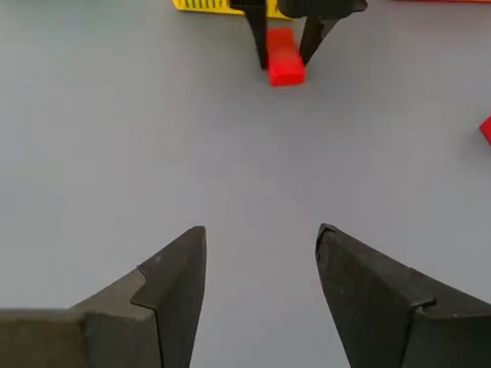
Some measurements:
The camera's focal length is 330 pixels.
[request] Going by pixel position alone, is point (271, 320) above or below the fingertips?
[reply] below
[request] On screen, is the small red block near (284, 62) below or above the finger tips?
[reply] above
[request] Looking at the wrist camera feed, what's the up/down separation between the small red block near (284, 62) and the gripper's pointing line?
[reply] 2.3 inches up
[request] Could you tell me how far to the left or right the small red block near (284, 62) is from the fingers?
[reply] 1.5 inches to the right
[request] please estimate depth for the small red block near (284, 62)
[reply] ~11.5 inches
